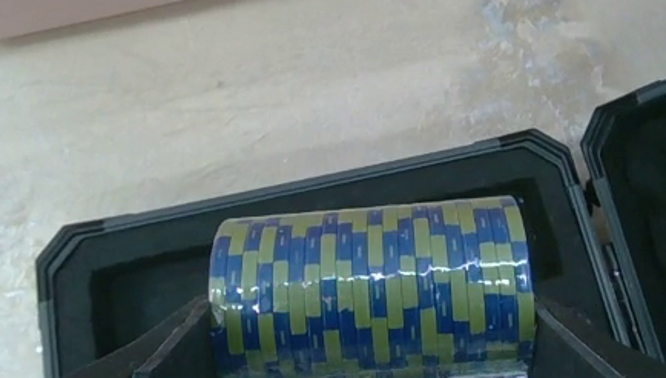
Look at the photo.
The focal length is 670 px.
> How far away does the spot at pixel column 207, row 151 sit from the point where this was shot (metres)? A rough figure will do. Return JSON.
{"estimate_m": 0.32}
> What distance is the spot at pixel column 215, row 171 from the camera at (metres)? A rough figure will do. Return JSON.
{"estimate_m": 0.32}
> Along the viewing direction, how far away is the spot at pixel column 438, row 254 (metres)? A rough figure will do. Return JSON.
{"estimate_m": 0.13}
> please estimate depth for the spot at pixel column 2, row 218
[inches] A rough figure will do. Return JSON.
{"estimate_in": 12}
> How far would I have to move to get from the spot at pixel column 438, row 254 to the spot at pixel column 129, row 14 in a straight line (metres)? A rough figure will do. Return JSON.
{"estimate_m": 0.26}
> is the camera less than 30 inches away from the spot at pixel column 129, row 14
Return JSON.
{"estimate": true}
